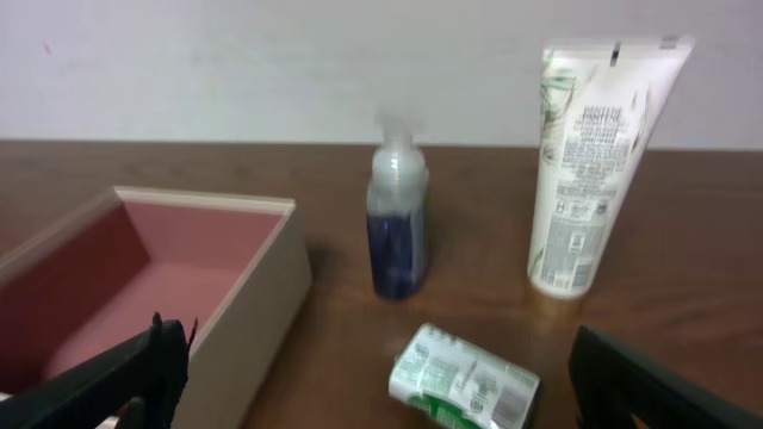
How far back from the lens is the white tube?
From the lens, the white tube is about 22.5 cm away.
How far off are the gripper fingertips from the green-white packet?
Right now, the green-white packet is 17.2 cm from the gripper tips.
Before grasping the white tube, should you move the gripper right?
yes
